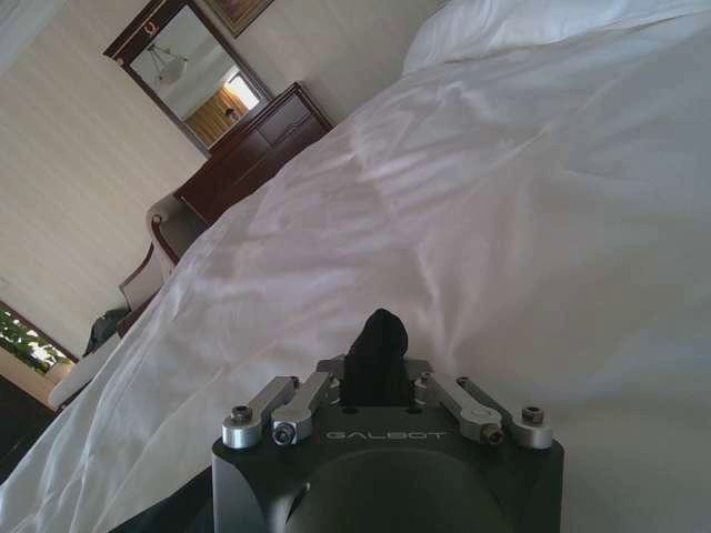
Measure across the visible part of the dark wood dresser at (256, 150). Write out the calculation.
True size ≈ 114.7 cm
Opposite edges: (187, 204), (315, 105)
Size in pixels = √((315 - 187)² + (204 - 105)²) = 162 px
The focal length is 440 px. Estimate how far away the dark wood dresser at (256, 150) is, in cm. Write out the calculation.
Distance = focal length × true size / size in pixels = 440 × 114.7 / 162 = 311.5 cm
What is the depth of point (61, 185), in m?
3.46
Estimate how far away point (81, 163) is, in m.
3.40
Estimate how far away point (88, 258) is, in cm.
371.1
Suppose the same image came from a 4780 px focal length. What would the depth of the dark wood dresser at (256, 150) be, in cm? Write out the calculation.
Distance = focal length × true size / size in pixels = 4780 × 114.7 / 162 = 3384.4 cm
